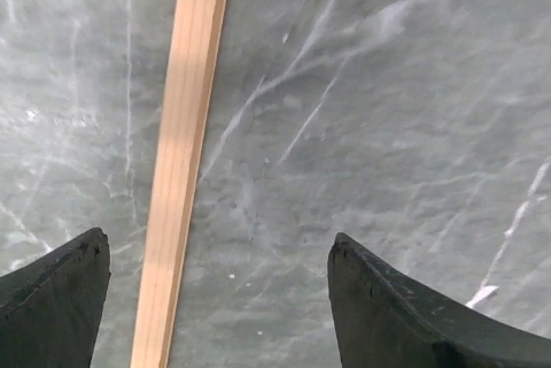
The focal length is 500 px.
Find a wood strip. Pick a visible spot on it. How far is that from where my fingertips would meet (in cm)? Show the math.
Where the fingertips would meet: pixel (218, 239), depth ~ 14.9 cm
Wood strip: pixel (180, 152), depth ~ 22.7 cm
Ahead = object depth - fingertip depth = 22.7 - 14.9 = 7.8 cm
Right of the fingertips ~ -2.0 cm
Down from the fingertips ~ -3.1 cm
Straight-line distance = sqrt(ahead**2 + right**2 + down**2) = sqrt(7.8**2 + (-2.0)**2 + (-3.1)**2) = 8.6 cm
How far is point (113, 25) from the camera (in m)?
0.205
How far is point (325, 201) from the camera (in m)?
0.253
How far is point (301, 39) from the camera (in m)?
0.216
